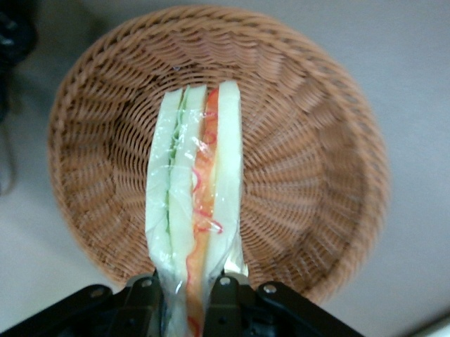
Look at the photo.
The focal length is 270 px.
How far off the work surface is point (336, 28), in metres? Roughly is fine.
Its height is 0.00 meters.
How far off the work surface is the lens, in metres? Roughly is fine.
The camera is at 0.25 meters.
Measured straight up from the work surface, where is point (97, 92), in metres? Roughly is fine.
It's 0.04 meters up.
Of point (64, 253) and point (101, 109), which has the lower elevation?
It's point (64, 253).
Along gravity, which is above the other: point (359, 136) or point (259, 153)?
It's point (359, 136).
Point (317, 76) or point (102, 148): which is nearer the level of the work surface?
Point (102, 148) is lower.
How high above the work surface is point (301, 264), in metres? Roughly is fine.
Its height is 0.03 meters.
